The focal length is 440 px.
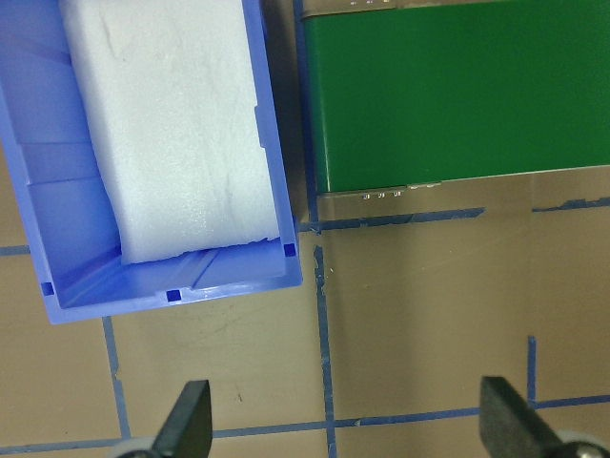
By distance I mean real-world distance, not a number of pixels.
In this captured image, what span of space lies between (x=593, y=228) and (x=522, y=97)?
19.7 centimetres

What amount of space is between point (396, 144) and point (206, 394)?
1.006ft

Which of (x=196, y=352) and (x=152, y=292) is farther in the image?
(x=196, y=352)

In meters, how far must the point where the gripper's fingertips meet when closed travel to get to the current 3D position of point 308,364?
0.362

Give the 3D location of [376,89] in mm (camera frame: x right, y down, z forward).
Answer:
(60, -124, 387)

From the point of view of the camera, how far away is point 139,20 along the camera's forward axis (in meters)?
0.408

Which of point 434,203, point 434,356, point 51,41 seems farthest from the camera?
point 434,356

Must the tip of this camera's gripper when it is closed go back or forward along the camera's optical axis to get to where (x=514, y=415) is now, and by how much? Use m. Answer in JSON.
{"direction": "back", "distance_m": 0.041}

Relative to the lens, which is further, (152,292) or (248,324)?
(248,324)

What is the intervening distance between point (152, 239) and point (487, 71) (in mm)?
350

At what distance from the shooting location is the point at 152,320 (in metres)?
0.495

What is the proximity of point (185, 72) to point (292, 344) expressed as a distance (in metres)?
0.308

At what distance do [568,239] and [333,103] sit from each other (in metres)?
0.311

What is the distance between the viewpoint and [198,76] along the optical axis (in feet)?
1.369

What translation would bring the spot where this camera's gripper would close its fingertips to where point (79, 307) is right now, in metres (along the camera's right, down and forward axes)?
(-0.192, 0.003, 0.187)

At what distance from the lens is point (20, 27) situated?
1.143 ft

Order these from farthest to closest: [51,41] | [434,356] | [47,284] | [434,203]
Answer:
[434,356] → [434,203] → [51,41] → [47,284]

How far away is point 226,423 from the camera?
1.707 ft

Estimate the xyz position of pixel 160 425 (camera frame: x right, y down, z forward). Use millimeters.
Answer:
(-173, 228, 519)

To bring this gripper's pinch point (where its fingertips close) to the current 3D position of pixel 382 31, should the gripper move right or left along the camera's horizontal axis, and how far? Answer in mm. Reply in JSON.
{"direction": "right", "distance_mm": 52}

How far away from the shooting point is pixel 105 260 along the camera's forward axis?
1.399ft

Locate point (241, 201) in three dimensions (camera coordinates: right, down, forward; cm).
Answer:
(-6.5, -2.9, 43.8)

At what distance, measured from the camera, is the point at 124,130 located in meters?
0.423

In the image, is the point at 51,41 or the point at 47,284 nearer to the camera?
the point at 47,284

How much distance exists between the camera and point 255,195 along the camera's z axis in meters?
0.437

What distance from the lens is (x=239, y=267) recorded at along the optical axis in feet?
1.261

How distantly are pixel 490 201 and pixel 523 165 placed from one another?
3.32 inches
